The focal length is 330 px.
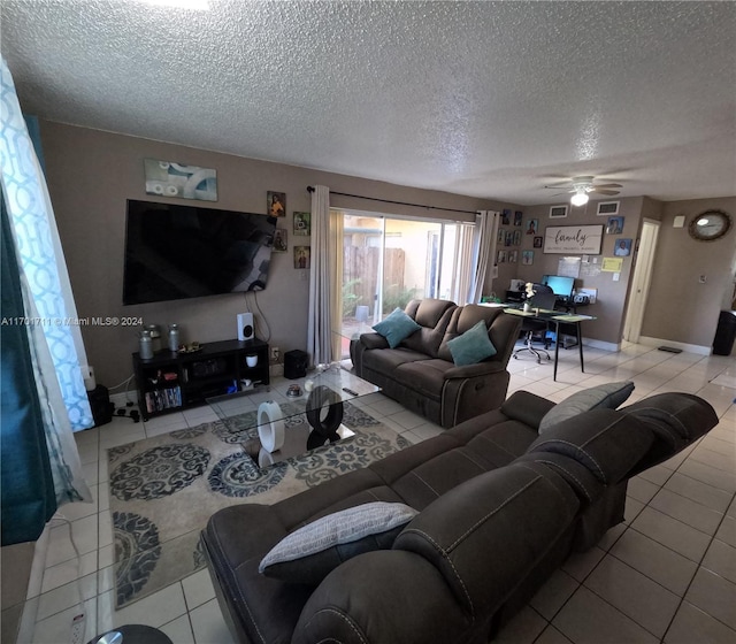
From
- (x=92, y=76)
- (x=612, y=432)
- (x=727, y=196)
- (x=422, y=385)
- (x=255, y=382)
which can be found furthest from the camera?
(x=727, y=196)

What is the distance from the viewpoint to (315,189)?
385 cm

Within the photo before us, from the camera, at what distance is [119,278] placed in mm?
2945

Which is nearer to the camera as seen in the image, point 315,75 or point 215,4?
point 215,4

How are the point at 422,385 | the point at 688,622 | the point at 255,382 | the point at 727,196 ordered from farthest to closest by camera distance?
1. the point at 727,196
2. the point at 255,382
3. the point at 422,385
4. the point at 688,622

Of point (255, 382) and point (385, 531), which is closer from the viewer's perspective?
point (385, 531)

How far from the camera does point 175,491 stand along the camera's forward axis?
6.89ft

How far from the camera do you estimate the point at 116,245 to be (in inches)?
114

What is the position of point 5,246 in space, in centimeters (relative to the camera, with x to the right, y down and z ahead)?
(-129, -27, 119)

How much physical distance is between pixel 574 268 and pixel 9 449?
6853 millimetres

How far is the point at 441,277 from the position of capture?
5797 mm

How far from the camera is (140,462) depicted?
7.71 ft

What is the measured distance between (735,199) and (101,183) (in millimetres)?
7748

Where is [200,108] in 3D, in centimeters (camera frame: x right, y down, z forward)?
(-112, -142, 223)

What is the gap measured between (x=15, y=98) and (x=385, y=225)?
3750 millimetres

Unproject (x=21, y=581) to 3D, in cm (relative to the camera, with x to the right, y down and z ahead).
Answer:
(-148, 111, 143)

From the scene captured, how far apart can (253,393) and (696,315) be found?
668 centimetres

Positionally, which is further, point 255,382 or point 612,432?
point 255,382

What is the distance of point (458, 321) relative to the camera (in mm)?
3584

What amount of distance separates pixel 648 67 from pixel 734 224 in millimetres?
5144

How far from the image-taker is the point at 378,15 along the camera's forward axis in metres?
1.29

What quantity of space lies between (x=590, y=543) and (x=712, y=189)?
519 centimetres

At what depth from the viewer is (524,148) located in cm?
286
